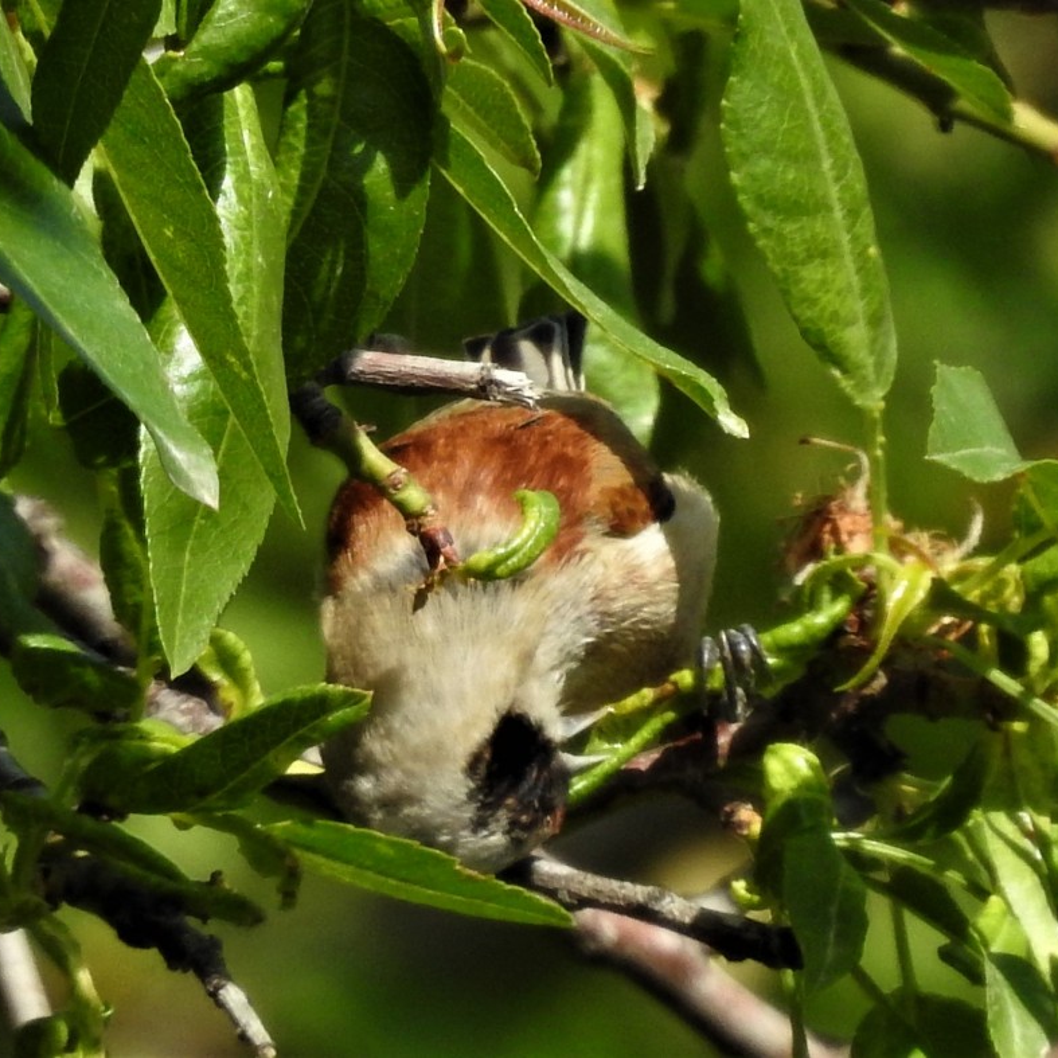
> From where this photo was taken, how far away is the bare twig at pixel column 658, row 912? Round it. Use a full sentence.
From the look of it, the bare twig at pixel column 658, row 912 is 33cm from the camera.
